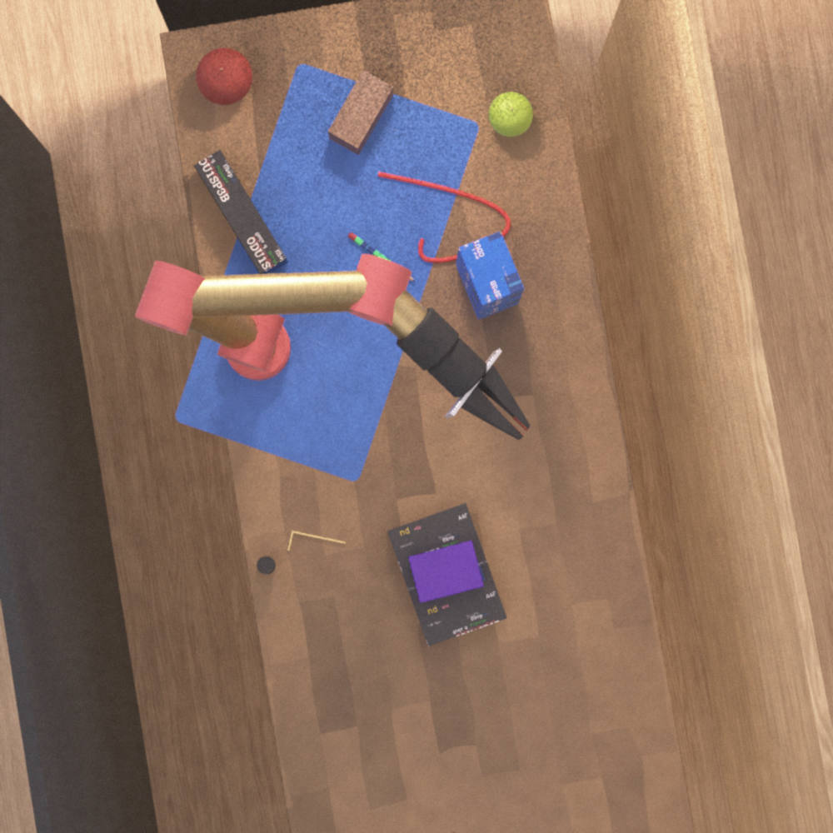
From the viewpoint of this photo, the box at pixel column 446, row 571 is 10.6 ft away.
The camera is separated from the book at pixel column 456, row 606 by 10.7 ft.
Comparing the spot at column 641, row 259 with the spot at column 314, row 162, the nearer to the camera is the spot at column 314, row 162.
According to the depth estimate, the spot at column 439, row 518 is 10.8 ft from the camera.
